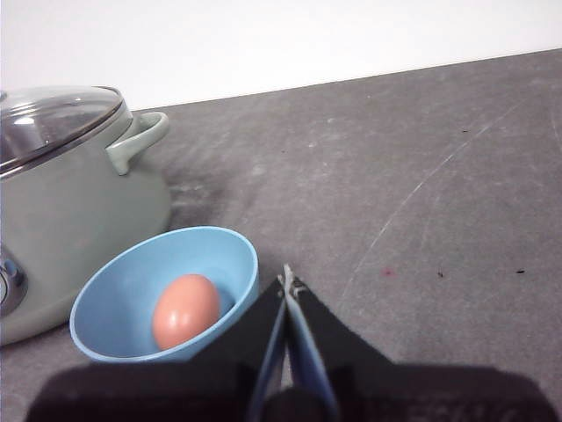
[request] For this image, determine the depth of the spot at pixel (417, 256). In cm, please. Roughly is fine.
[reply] Looks like 31 centimetres.
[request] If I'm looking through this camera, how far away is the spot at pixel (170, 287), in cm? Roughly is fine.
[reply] I'd estimate 28 centimetres.
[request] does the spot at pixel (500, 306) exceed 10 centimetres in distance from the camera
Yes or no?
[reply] yes
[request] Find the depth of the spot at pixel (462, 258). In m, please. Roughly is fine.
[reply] Maybe 0.30 metres.
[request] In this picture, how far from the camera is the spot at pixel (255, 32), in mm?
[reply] It's about 721 millimetres away.
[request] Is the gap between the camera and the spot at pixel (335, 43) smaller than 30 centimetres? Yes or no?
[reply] no
